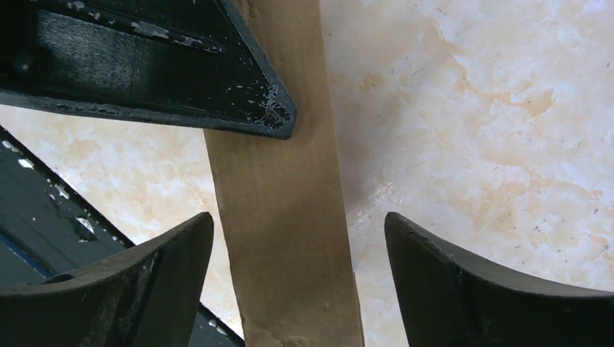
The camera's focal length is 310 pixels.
Compute the distance from the fingertips to the cardboard at pixel (276, 176).
A) 3 cm
B) 7 cm
A

